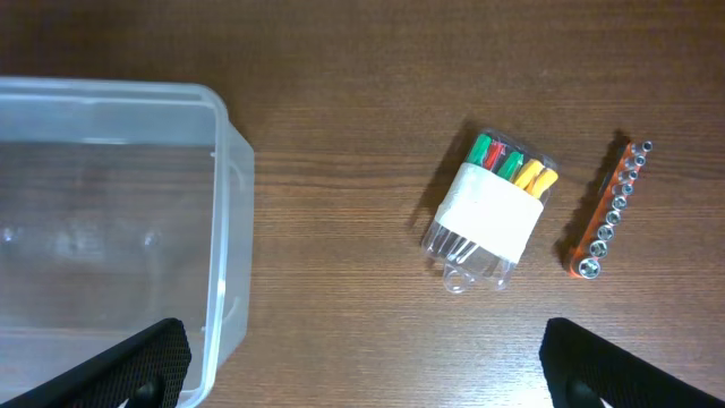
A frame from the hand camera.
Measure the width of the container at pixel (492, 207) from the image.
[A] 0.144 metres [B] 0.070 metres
B
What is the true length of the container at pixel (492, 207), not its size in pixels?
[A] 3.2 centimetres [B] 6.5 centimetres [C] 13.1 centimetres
C
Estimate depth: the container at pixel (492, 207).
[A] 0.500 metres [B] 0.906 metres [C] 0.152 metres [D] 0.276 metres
D
